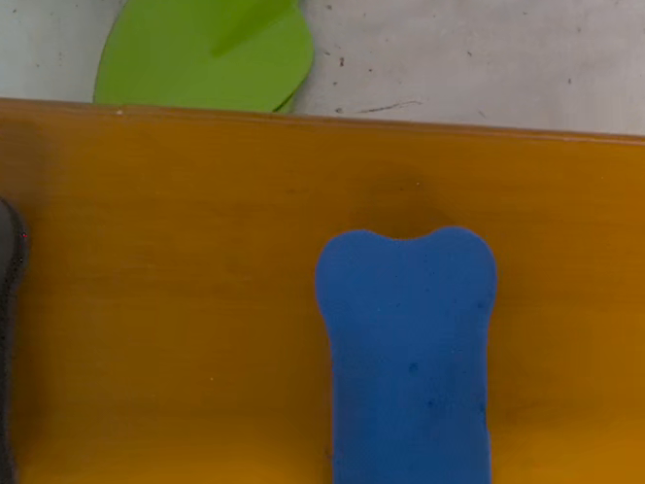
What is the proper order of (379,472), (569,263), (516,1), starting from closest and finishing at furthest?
(379,472)
(569,263)
(516,1)

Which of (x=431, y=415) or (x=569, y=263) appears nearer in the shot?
(x=431, y=415)

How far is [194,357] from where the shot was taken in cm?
15.9

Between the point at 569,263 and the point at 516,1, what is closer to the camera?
the point at 569,263

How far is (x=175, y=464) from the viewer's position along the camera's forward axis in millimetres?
157

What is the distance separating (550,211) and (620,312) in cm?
2.9

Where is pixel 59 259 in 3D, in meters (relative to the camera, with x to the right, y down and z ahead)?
(-0.055, 0.004, 0.164)

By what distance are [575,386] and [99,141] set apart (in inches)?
4.82

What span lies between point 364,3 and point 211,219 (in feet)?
0.62

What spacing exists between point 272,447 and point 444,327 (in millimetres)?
49

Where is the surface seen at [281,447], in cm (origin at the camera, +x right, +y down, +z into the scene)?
(-0.8, 4.3, 15.5)

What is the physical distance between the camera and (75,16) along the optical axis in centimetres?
32.8

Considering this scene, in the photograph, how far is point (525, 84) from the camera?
30.3 cm

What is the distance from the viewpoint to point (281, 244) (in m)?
0.16

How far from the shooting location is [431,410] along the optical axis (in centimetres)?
13.1

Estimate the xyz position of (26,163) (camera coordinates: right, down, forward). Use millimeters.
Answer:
(-63, -17, 167)

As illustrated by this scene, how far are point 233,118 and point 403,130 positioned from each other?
0.130 feet

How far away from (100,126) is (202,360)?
0.181 ft

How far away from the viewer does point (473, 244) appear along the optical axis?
13.5 centimetres

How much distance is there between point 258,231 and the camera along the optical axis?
0.16 metres

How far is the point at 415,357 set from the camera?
0.13m

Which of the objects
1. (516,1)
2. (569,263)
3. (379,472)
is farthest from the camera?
(516,1)

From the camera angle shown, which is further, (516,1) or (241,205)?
(516,1)
